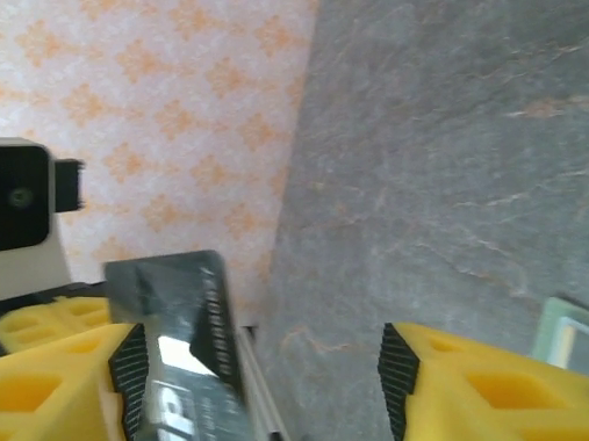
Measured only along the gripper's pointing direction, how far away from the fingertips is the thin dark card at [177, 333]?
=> 0.2 in from the fingertips.
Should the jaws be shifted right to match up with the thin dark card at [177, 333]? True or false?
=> false
